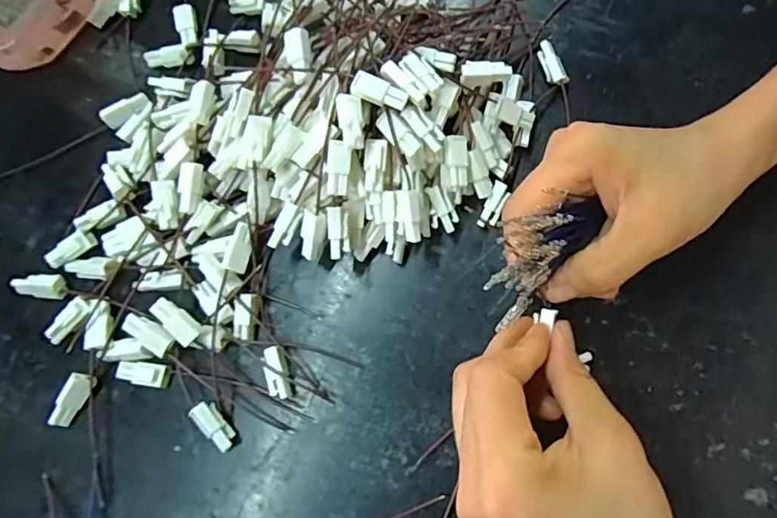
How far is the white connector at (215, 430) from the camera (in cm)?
26.7
